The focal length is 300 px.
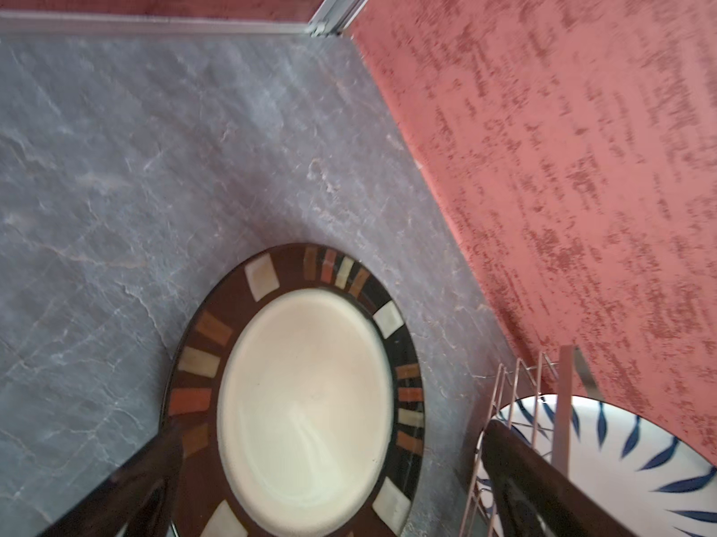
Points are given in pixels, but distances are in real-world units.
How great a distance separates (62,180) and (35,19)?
0.118 metres

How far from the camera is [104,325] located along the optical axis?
15.6 centimetres

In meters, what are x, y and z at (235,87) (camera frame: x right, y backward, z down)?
(-0.111, -0.261, -0.152)

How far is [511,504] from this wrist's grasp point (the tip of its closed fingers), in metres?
0.052

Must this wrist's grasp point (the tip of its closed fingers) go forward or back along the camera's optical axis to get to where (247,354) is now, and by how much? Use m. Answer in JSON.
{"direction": "forward", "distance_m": 0.101}

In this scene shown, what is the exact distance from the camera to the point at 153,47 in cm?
21.6

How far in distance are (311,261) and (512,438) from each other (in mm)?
181

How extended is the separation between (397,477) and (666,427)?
50.1 cm

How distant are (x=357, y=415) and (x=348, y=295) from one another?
93mm

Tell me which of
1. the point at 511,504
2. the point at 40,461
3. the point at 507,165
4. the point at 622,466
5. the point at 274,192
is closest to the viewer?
the point at 511,504

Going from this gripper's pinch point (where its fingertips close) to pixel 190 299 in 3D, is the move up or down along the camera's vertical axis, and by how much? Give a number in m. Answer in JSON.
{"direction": "up", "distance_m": 0.031}

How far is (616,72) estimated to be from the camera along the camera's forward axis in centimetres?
34.7

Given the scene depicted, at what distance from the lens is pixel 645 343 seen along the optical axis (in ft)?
1.504

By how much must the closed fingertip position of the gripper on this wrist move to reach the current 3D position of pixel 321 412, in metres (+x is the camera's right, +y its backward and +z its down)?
(-0.020, -0.132, 0.051)

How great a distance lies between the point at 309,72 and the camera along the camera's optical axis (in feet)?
1.124

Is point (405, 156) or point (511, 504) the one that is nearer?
point (511, 504)

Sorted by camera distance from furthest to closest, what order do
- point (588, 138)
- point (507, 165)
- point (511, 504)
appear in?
point (507, 165) → point (588, 138) → point (511, 504)

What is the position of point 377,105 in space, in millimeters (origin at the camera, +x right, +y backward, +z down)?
(26, -432, -217)

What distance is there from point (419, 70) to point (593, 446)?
478 millimetres

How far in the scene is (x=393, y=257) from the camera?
1.196 feet

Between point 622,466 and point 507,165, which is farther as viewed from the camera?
point 507,165

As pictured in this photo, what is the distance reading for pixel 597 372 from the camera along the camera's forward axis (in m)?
0.514

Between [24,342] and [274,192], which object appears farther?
[274,192]

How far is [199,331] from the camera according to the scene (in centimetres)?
16.6

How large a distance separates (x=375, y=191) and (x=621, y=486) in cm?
36.6

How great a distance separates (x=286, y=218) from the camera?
264 mm

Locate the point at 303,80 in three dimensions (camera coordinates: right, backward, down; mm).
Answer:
(-62, -332, -197)
